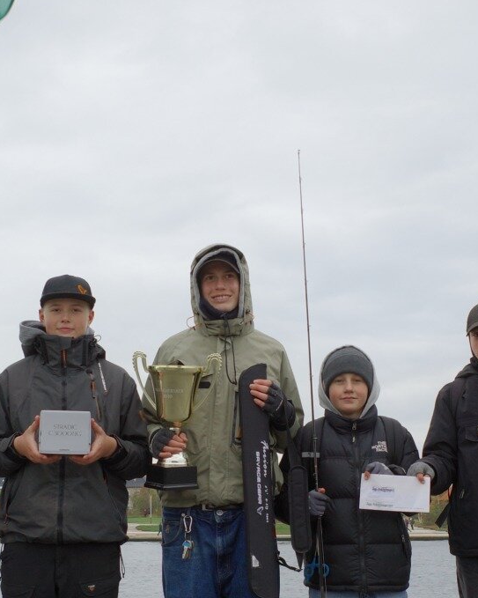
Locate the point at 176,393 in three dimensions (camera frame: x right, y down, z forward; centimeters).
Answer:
(-25, 38, 423)

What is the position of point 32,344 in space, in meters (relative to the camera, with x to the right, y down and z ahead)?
(-0.88, 0.19, 4.45)

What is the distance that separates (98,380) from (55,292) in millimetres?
406

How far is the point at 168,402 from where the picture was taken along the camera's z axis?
4243 mm

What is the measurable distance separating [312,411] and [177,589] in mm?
974

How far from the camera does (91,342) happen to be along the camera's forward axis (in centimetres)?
450

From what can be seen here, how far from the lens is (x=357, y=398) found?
4600 mm

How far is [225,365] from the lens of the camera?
4.48 meters

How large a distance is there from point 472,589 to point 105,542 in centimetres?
163

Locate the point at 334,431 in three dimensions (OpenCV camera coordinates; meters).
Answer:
(0.42, 0.58, 4.61)

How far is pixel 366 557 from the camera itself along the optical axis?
4.34 meters

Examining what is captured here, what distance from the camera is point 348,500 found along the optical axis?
4.45 m

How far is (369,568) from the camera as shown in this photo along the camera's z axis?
4330 millimetres

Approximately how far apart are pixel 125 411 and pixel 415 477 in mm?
1244

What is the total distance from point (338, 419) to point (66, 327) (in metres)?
1.25

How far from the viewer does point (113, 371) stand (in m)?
4.51

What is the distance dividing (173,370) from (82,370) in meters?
0.47

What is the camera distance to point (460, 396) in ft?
15.6
